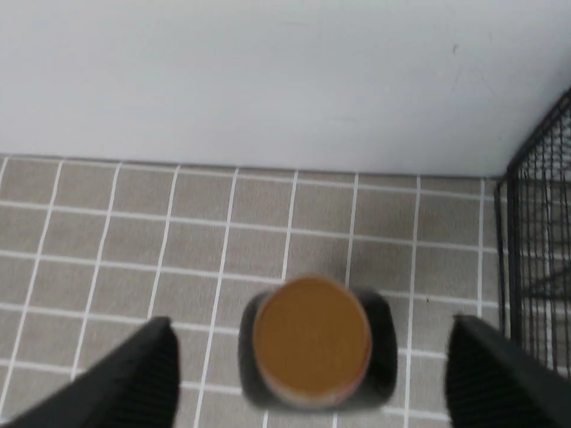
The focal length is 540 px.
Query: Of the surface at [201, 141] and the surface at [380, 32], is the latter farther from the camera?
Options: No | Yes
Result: No
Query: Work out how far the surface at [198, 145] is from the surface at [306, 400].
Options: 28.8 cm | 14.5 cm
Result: 28.8 cm
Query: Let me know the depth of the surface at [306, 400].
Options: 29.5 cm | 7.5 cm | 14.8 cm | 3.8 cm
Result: 14.8 cm
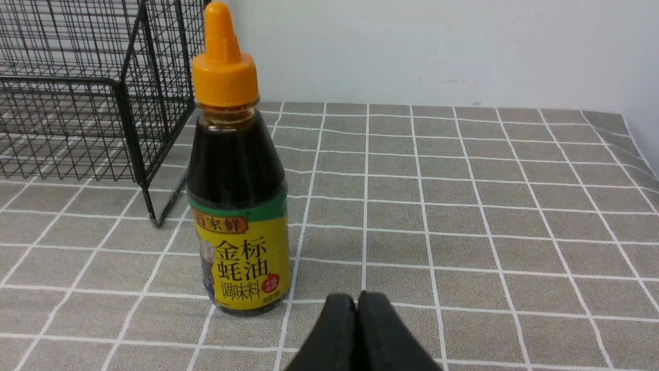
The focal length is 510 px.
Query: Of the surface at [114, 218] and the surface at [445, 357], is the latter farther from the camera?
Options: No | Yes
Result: No
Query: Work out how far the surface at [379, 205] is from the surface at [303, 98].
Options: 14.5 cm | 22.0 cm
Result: 22.0 cm
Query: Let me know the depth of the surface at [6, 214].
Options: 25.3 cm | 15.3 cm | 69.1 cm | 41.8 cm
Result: 41.8 cm
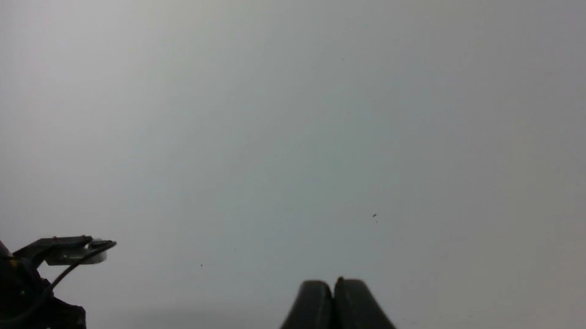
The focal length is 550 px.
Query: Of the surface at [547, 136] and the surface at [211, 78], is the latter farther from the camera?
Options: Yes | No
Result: Yes
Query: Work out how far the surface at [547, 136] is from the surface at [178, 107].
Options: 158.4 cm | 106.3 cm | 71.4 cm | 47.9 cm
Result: 47.9 cm
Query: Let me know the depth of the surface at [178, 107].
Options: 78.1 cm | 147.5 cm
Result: 78.1 cm
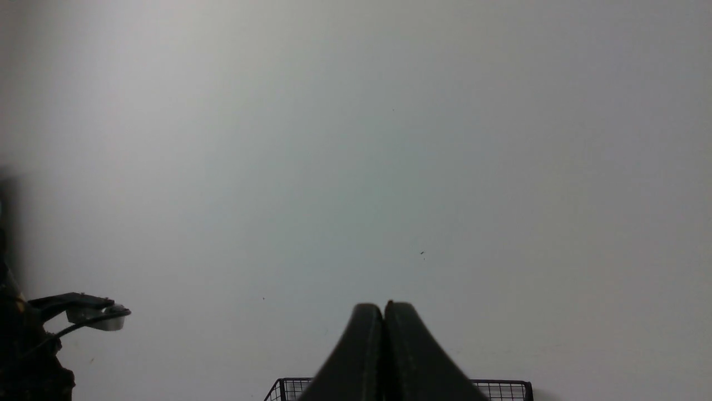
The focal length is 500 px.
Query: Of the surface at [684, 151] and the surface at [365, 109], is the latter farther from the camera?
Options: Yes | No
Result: Yes
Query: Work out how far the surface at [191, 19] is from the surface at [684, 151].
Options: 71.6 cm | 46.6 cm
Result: 71.6 cm
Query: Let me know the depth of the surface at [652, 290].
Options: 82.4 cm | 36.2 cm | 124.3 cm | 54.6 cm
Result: 54.6 cm
